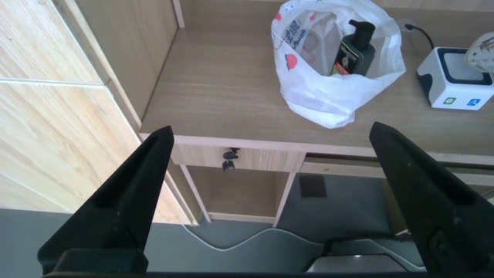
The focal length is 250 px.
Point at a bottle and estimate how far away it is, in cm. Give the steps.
Pixel: (356, 54)
Edge pixels: (340, 44), (374, 56)
Apparent span = √((374 - 340)² + (56 - 44)²) = 36 px
Real span ≈ 6.4 cm
Depth = focal length · real span / apparent span = 250 · 6.4 / 36 = 44.4 cm
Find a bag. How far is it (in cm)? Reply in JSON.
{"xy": [325, 97], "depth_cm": 43.4}
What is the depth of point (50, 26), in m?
0.294
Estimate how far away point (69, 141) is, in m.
0.513
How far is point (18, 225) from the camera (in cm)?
110.0
